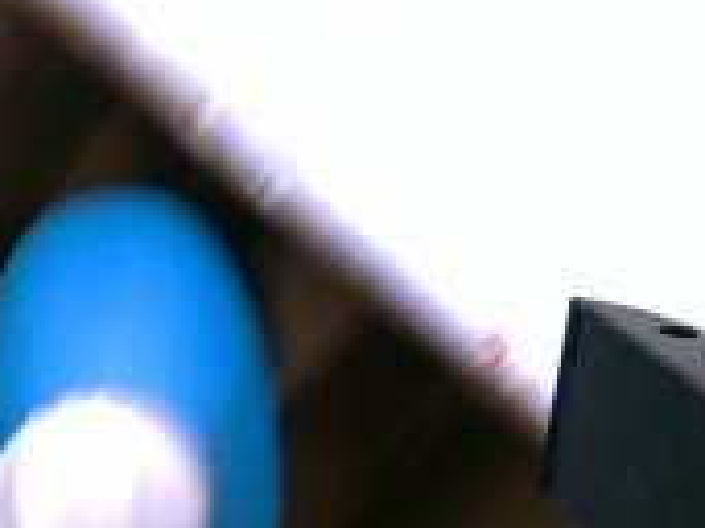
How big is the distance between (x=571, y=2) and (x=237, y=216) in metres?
0.128

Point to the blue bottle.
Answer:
(129, 431)

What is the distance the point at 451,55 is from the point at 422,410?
119 mm

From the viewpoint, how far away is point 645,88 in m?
0.324

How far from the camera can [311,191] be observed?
317 mm

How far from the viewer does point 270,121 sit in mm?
315

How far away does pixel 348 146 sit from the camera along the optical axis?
1.041ft

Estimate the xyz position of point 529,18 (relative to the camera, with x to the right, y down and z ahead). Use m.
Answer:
(0.055, -0.080, 0.320)

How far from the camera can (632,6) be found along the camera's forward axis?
0.322 metres

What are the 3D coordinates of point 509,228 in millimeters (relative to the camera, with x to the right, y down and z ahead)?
(50, -11, 322)

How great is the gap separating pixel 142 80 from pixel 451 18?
0.183 meters

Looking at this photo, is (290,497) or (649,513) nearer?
(649,513)

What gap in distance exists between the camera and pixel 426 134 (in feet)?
1.047

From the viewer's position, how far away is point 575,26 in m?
0.321

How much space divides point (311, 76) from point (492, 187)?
0.072 meters

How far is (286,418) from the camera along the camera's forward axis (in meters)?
0.315

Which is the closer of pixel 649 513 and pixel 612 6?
pixel 649 513
